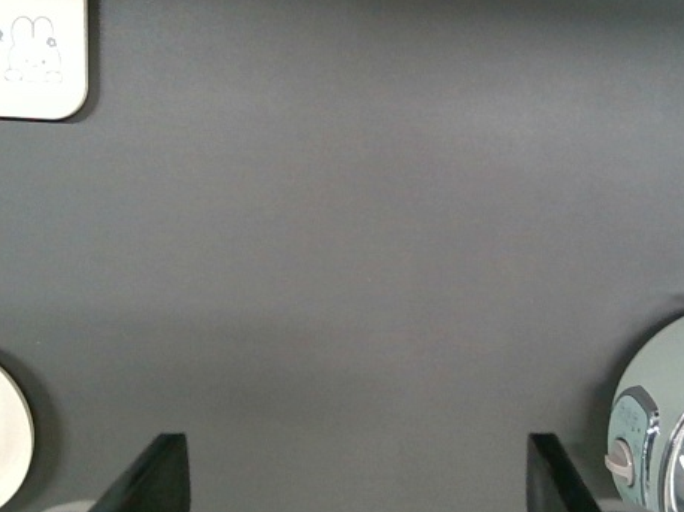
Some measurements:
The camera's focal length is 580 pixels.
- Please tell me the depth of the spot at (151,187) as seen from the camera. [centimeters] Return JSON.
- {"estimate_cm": 59.2}
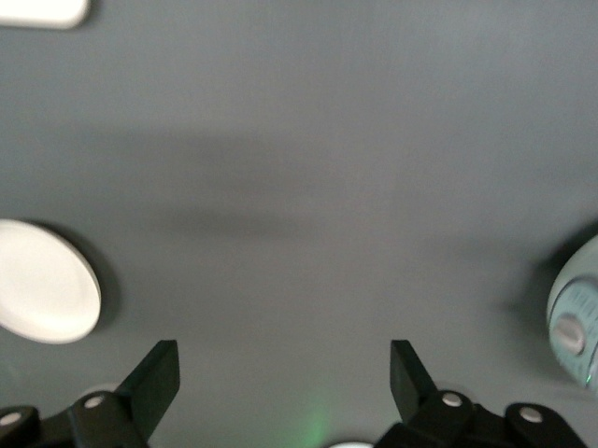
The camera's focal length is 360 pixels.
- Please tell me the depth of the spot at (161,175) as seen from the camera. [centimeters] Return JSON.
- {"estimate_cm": 43.7}
